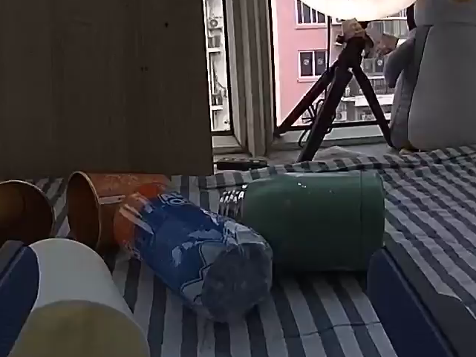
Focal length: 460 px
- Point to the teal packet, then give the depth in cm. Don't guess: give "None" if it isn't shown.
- None
- need width of the blue-and-orange cup at (200, 252)
Tell me briefly. Don't guess: give "None" if it isn't shown.
- Probably around 6.1cm.
- Where in the image do you see the tripod, and how far from the camera (in cm)? Don't guess: give "None" if it isn't shown.
- (345, 75), 59.6cm
- Give the pixel coordinates of the white cup. Don't guess: give "None" if it isn't shown.
- (81, 334)
- Find a green cup. Give the pixel, then the depth in cm. Don't guess: give "None" if it isn't shown.
- (315, 223), 31.5cm
